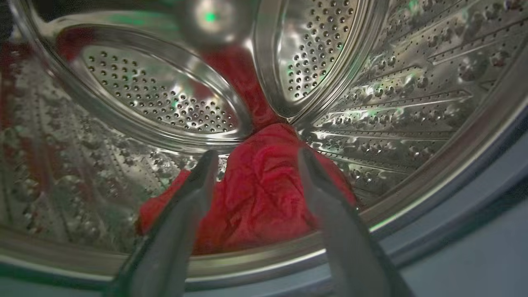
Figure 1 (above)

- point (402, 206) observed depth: 14.8 cm
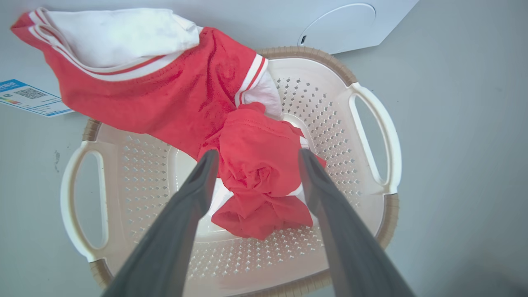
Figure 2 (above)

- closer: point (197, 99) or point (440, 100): Point (197, 99)
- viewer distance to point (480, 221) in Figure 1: 11.0 cm
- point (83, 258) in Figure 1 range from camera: 13.7 cm
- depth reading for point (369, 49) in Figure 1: 32.9 cm
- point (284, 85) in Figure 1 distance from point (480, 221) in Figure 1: 32.9 cm
